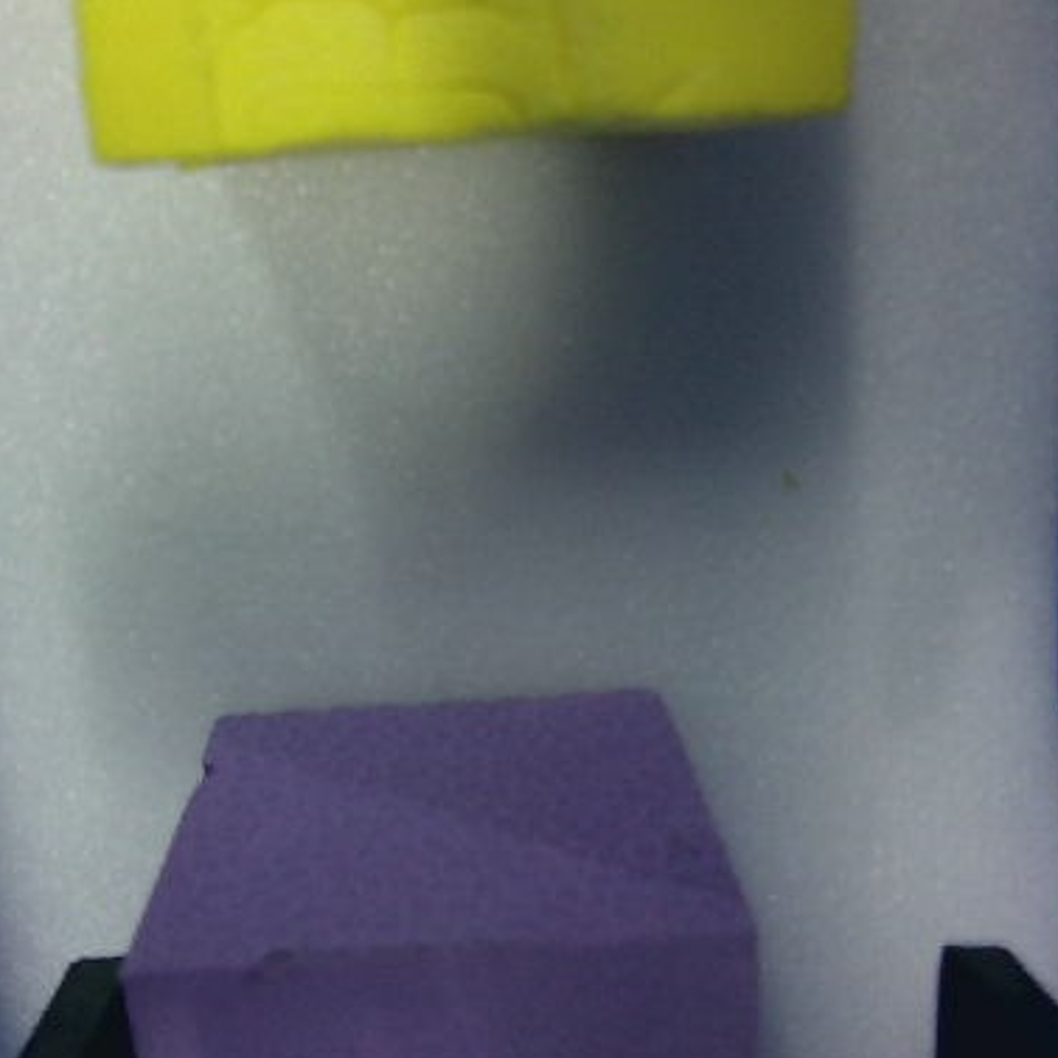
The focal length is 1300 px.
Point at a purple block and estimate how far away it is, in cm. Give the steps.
Location: (442, 947)
Endpoints: (136, 938), (753, 938)
Apparent size = 753 - 136 = 617 px
True size: about 6.2 cm
Distance = focal length * true size / apparent size = 1300 * 6.2 / 617 = 13.1 cm
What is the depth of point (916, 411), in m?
0.173
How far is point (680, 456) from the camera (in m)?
0.174
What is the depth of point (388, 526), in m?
0.178
